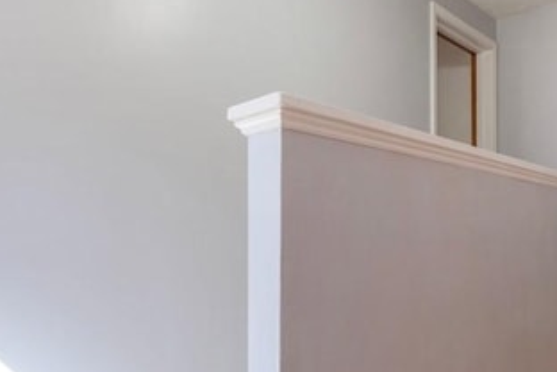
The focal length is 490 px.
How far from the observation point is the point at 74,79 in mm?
1768

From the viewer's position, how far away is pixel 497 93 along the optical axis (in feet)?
12.2

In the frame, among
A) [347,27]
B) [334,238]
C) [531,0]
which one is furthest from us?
[531,0]

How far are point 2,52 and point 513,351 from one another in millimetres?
1869

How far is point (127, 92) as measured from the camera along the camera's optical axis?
1875 mm

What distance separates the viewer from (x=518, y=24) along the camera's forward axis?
3682 mm

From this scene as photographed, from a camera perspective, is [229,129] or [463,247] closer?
[463,247]

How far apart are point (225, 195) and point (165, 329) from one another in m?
0.59

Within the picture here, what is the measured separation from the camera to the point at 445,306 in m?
1.22

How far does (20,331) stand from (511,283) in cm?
157

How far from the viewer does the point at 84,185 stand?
5.69 feet

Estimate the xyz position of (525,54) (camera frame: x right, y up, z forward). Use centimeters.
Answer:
(175, 91, 363)

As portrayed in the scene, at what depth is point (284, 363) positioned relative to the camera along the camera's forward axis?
859mm

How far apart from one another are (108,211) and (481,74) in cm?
302

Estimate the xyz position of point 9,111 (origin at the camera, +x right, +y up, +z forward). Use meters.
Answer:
(-0.87, 0.23, 1.63)

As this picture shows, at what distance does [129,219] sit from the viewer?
1809mm

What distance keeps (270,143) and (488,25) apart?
336cm

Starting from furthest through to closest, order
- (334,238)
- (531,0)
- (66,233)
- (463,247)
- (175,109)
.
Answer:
(531,0), (175,109), (66,233), (463,247), (334,238)

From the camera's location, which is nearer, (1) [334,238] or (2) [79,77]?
(1) [334,238]

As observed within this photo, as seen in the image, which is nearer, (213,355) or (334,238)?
(334,238)

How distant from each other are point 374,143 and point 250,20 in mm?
1396

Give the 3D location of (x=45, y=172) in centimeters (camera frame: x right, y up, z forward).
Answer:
(-78, 4, 167)

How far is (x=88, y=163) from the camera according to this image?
1755mm
